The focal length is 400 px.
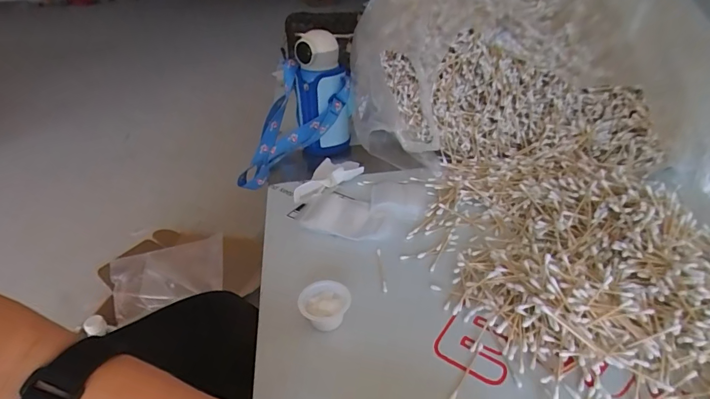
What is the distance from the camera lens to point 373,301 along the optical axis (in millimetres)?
448

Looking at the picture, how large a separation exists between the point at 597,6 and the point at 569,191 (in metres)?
0.317

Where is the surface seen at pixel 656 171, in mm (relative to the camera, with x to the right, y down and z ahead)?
(446, -41, 594)

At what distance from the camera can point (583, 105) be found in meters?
0.663

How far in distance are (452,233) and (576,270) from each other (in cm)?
15.5

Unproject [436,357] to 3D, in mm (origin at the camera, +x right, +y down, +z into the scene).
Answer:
(79, 153, 390)

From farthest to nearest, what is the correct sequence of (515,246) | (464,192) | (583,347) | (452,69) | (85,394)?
(452,69) → (464,192) → (515,246) → (583,347) → (85,394)

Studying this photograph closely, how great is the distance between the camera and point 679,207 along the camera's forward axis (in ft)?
1.532

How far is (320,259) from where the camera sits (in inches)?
20.38

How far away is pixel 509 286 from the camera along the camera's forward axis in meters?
0.431

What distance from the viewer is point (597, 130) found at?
63.2cm

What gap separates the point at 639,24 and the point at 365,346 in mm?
593

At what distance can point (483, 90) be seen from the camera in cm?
67.0

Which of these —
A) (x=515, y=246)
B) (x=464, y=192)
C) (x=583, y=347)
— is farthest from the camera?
(x=464, y=192)

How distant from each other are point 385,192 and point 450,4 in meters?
0.312

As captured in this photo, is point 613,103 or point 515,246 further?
point 613,103

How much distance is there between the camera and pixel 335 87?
2.254 feet

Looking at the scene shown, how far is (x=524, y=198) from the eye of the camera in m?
0.558

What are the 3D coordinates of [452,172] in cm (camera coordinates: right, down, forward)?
(16.0, -4.4, 65.6)

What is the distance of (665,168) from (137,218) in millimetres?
1622

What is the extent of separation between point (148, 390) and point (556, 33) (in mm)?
698

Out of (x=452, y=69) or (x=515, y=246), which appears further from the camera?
(x=452, y=69)

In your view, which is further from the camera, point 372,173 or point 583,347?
point 372,173
